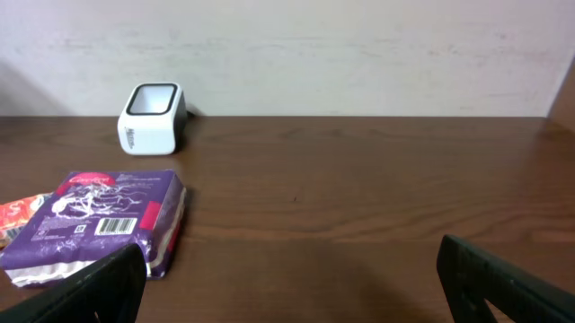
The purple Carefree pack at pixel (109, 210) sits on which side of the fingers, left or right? left
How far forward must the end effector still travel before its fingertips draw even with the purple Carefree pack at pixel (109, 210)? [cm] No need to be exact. 15 centimetres
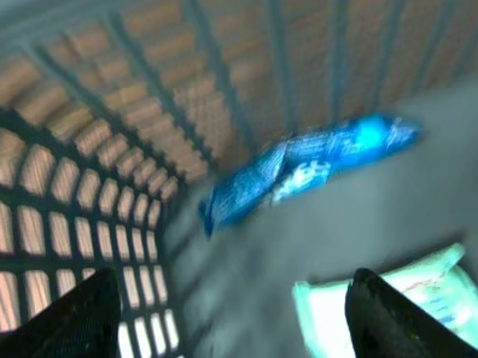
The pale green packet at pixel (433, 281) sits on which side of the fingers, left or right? right
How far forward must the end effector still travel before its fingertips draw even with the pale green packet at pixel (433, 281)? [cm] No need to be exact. 15 centimetres
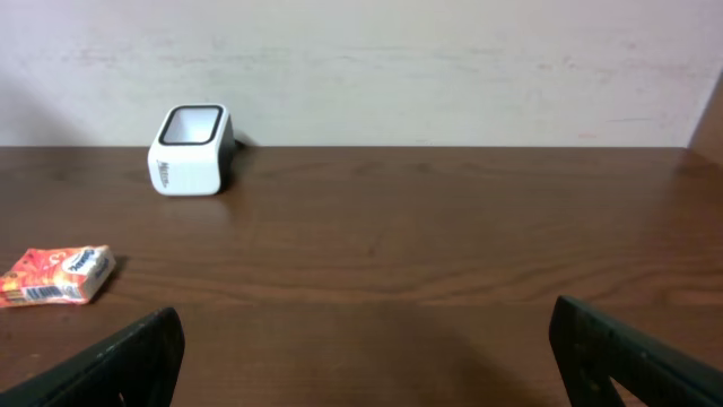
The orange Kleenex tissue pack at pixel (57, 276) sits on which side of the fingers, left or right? left
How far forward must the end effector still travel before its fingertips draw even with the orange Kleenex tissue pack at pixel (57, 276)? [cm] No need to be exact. 18 centimetres
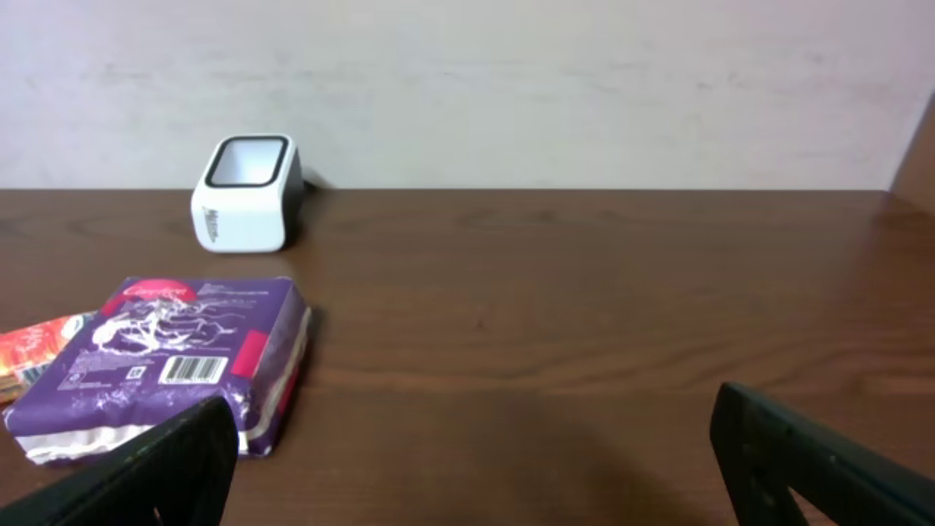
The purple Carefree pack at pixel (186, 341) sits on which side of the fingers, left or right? left
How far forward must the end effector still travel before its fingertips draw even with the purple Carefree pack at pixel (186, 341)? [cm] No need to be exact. 16 centimetres
